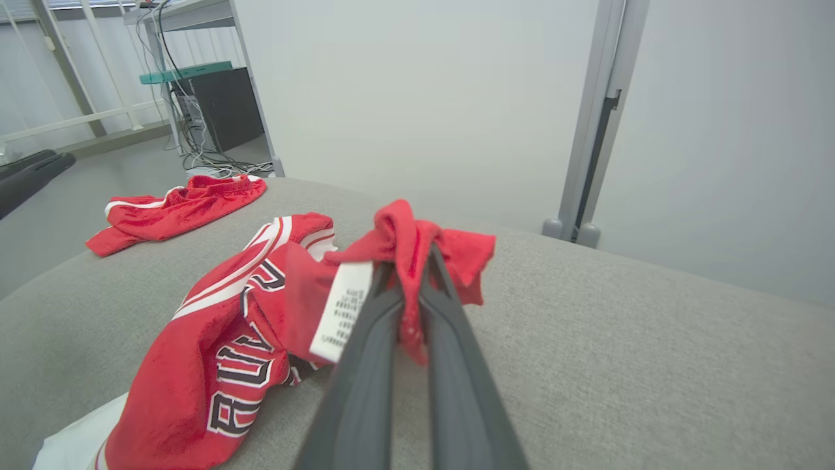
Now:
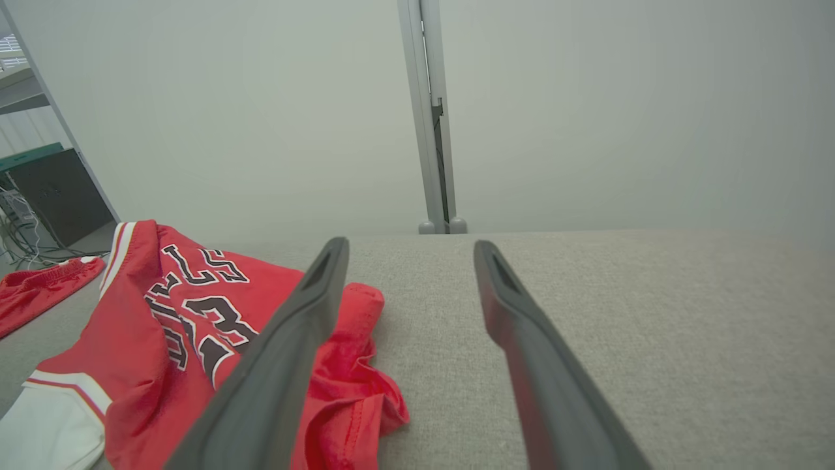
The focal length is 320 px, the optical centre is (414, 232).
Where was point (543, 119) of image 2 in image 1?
[744, 141]
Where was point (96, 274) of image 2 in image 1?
[260, 195]
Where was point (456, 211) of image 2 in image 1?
[593, 217]
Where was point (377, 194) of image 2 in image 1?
[510, 177]
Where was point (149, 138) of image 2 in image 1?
[313, 76]
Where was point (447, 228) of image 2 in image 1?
[575, 233]
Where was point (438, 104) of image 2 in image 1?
[614, 96]
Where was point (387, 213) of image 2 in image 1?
[515, 200]
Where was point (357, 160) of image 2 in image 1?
[501, 139]
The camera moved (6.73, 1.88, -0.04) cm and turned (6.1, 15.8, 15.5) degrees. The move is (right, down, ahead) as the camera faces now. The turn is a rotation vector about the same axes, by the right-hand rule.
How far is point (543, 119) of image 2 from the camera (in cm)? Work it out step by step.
In image 1: (744, 141)
Lens distortion: too large to triangulate
Depth by eye ≈ 57.5 cm
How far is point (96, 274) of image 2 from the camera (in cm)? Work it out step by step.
In image 1: (260, 195)
Lens distortion: too large to triangulate
Depth by eye ≈ 45.6 cm
